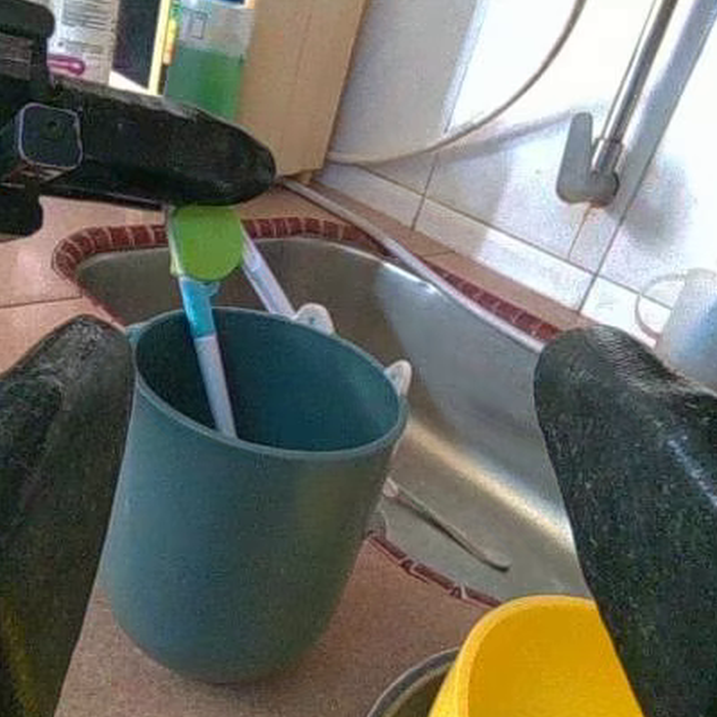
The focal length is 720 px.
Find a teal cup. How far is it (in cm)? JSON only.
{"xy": [246, 511], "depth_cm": 18.5}
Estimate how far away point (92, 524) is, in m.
0.081
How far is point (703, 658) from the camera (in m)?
0.065
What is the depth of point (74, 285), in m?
0.448
